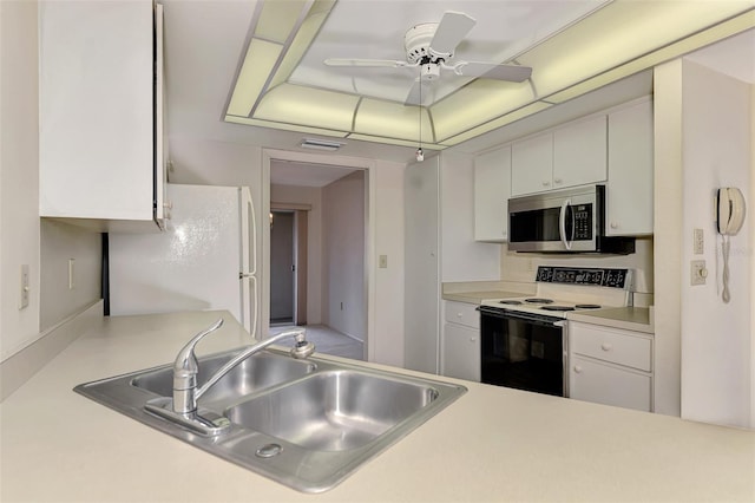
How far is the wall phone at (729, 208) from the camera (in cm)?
197.6
